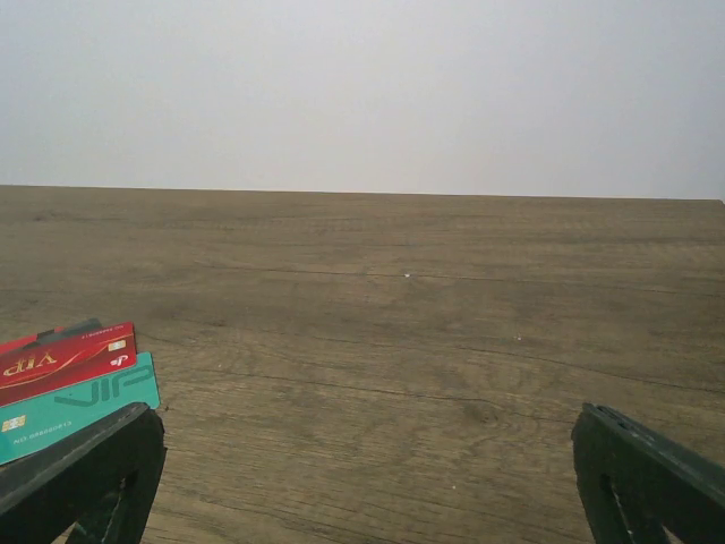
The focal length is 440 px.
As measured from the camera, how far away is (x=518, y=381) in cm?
26.0

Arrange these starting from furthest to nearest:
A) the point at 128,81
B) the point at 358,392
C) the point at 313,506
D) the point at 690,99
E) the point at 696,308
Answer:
the point at 128,81
the point at 690,99
the point at 696,308
the point at 358,392
the point at 313,506

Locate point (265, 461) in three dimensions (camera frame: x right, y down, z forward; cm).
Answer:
(-4.8, 9.7, 22.4)

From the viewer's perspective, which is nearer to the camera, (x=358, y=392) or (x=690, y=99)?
(x=358, y=392)

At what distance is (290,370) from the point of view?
0.278 meters

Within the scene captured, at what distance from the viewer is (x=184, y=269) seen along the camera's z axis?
0.388 metres

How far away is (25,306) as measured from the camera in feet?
1.153

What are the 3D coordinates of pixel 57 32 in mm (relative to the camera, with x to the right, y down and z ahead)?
(-328, -259, 473)

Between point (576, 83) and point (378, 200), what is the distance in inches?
8.72

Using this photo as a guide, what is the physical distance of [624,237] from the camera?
1.292ft

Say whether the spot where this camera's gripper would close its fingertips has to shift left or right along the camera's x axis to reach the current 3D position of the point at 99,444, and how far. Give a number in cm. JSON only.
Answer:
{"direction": "left", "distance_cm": 4.6}

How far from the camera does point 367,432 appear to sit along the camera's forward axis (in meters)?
0.236

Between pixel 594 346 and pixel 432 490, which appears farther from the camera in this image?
pixel 594 346

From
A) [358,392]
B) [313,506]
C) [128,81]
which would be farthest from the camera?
[128,81]

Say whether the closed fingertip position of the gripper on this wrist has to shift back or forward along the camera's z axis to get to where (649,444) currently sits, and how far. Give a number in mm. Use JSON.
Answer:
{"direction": "back", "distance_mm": 22}

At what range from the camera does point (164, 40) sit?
458 mm

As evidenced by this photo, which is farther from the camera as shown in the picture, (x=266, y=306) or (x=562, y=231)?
(x=562, y=231)

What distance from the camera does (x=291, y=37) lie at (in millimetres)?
435

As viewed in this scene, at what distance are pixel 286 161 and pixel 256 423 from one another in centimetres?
33.8

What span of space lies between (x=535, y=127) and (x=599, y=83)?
6.6 centimetres

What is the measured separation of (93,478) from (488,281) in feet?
1.024

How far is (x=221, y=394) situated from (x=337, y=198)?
28.8cm

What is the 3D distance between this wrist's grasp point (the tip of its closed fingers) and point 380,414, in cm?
15.7

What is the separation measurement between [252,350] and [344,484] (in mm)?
117

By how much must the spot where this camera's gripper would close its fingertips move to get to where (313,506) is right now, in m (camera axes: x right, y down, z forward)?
(-0.023, 0.074, 0.108)

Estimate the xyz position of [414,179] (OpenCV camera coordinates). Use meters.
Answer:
(0.060, -0.103, 0.492)

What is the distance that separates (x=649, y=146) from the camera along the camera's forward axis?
0.431 m
